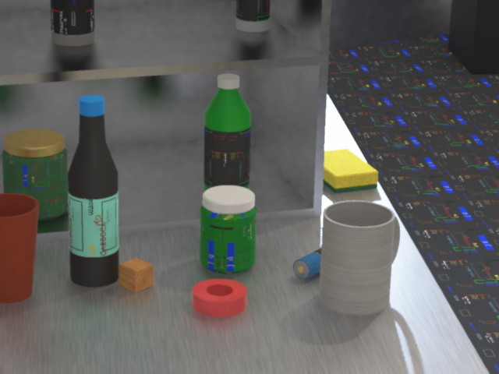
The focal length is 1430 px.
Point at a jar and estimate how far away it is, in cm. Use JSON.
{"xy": [37, 169], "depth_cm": 187.1}
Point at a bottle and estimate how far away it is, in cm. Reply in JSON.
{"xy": [93, 201], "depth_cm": 170.5}
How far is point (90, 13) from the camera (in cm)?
190.7
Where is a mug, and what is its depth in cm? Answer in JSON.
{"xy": [357, 256], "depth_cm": 166.3}
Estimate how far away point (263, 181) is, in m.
2.062
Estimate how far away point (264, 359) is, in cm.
158.2
